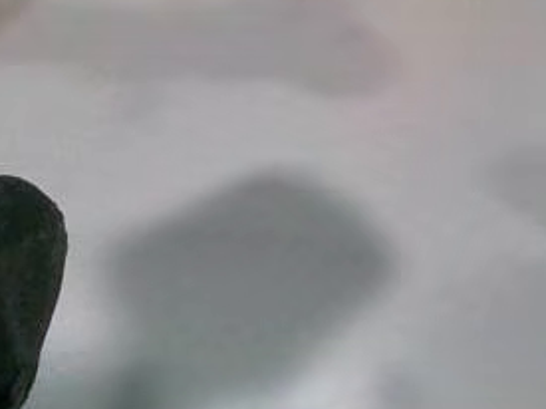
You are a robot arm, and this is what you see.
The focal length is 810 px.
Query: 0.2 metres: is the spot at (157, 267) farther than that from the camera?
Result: yes
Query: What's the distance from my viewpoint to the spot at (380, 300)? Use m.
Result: 0.320 metres
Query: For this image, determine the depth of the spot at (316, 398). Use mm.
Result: 280 millimetres
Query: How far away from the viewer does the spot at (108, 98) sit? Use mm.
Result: 402 millimetres
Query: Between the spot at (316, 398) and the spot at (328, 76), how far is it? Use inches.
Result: 8.4 inches
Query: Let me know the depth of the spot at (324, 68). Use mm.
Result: 449 millimetres
